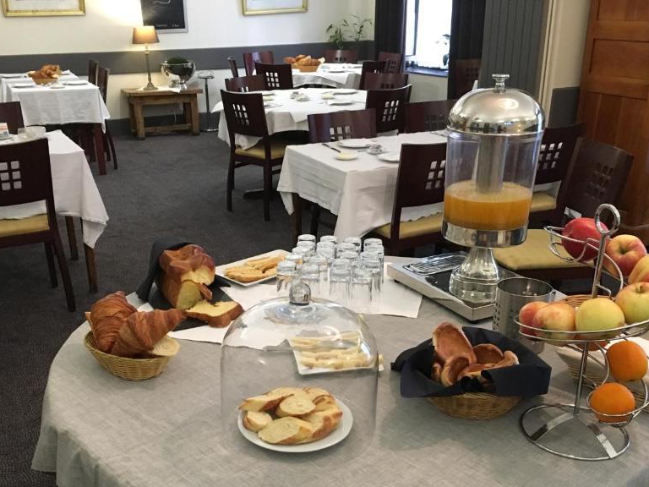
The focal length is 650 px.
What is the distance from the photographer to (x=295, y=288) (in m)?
1.16

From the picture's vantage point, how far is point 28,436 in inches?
79.7

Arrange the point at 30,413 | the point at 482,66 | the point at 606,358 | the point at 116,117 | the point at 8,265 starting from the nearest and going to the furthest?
the point at 606,358
the point at 30,413
the point at 8,265
the point at 482,66
the point at 116,117

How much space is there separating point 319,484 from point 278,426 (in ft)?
0.40

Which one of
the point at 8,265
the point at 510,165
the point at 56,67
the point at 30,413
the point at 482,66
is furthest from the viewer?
the point at 56,67

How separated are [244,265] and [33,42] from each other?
5.94 meters

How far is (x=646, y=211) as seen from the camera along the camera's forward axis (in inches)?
139

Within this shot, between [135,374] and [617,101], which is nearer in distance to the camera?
[135,374]

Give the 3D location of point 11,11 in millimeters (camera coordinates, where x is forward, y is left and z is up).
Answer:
(6329, 3074, 2278)

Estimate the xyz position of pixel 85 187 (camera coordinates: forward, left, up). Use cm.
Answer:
(295, 109, 26)

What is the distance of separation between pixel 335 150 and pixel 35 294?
157 centimetres

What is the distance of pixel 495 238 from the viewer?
1.41 m

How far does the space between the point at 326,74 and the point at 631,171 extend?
3.25 m

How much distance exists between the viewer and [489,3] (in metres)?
3.91

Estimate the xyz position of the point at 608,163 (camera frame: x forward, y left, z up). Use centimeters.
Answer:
(255, -109, 31)

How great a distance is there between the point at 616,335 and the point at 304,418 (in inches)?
18.7

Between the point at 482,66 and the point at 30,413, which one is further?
the point at 482,66

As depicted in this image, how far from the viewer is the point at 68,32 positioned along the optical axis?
6.62 metres

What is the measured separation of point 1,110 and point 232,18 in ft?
14.1

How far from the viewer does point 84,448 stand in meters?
1.00

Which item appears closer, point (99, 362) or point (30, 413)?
point (99, 362)

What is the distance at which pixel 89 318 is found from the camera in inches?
48.6

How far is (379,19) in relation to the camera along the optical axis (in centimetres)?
734
